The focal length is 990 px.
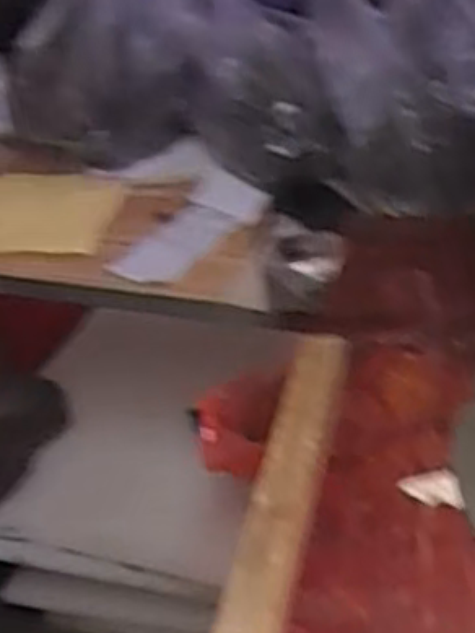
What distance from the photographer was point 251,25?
134.5cm

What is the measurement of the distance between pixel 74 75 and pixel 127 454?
58.9 centimetres

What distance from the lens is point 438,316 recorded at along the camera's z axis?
29.93 inches

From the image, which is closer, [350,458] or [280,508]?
[280,508]

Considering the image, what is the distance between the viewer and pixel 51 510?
151.8cm

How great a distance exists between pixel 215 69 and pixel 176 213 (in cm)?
20.8

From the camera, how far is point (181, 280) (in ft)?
3.913

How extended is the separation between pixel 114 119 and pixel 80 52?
0.098m

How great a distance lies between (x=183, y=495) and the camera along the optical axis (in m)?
1.515

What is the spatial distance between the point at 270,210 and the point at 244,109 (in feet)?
0.472

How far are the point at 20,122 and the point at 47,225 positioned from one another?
0.534ft

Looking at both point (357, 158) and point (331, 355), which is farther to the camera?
point (357, 158)

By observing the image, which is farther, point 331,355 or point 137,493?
point 137,493

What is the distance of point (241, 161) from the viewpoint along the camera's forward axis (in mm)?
1364

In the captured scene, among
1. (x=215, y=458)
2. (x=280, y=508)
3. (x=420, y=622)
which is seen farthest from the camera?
(x=215, y=458)

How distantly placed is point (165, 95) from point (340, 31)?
0.281m

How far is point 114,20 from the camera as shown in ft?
4.364

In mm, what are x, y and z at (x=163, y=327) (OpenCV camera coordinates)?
(-124, 20, 1698)

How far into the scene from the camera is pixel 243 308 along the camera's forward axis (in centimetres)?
118.0

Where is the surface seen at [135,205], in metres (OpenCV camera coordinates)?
(-0.138, -0.152, 1.383)

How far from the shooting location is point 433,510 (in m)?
0.612

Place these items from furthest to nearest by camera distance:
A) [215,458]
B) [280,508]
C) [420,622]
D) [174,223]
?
[174,223]
[215,458]
[280,508]
[420,622]

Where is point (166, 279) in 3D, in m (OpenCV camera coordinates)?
(-0.084, -0.045, 1.201)
